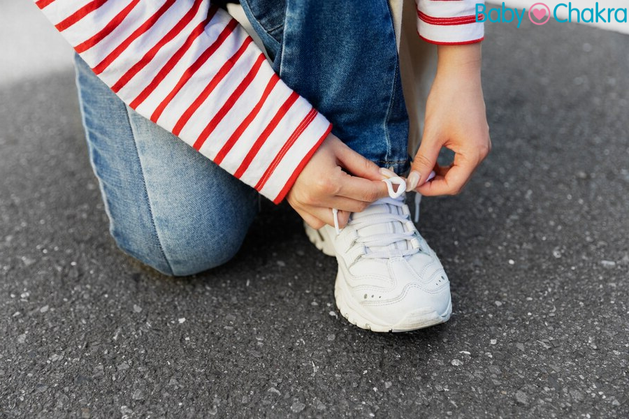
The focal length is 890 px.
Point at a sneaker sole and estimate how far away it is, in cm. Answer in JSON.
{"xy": [360, 313], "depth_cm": 96.4}
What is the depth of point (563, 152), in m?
1.28
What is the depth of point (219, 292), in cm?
103.8
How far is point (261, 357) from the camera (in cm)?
95.0
